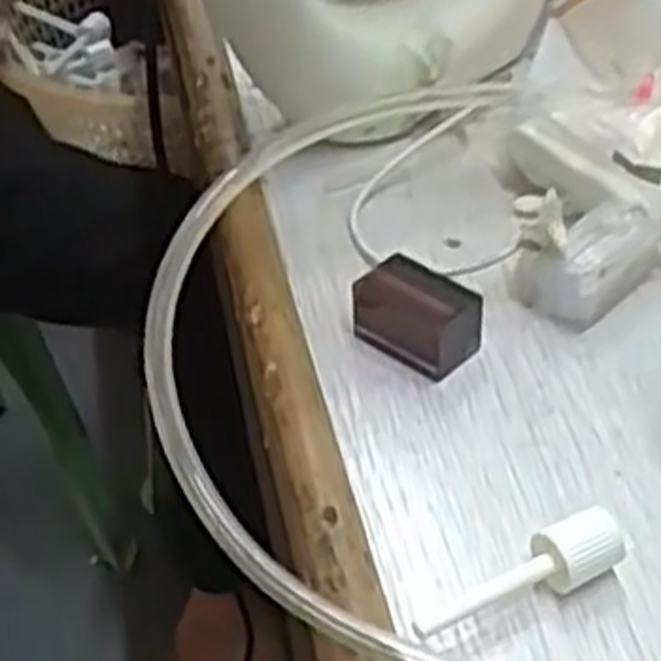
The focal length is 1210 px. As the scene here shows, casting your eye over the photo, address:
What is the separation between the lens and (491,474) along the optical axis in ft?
1.209

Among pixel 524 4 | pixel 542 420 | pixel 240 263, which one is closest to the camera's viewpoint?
pixel 542 420

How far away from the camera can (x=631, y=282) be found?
0.422 m

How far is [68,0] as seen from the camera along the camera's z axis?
1.048 m

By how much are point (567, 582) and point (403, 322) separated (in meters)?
0.114

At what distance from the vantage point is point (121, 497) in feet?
4.574

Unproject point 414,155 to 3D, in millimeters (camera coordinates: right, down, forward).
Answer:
(34, -69, 494)

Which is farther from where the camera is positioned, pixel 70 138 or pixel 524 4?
pixel 70 138

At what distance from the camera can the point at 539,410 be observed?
39.1 cm

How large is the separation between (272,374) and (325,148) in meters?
0.142

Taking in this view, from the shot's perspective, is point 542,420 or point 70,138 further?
point 70,138

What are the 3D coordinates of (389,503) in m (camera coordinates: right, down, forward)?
(0.018, 0.053, 0.364)

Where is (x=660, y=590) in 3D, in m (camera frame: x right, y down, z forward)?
(0.094, 0.074, 0.335)

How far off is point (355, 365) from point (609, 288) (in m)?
0.090

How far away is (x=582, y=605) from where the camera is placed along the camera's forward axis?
331mm

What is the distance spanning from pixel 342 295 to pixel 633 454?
4.77 inches

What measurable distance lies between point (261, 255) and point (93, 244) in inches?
18.52

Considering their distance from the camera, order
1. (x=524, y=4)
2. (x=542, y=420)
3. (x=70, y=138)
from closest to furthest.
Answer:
1. (x=542, y=420)
2. (x=524, y=4)
3. (x=70, y=138)

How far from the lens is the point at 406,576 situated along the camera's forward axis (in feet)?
1.120

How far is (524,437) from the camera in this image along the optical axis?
15.01 inches

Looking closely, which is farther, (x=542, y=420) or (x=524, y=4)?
(x=524, y=4)

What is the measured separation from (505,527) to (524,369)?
73 millimetres

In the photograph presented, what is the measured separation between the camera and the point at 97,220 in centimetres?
87.4
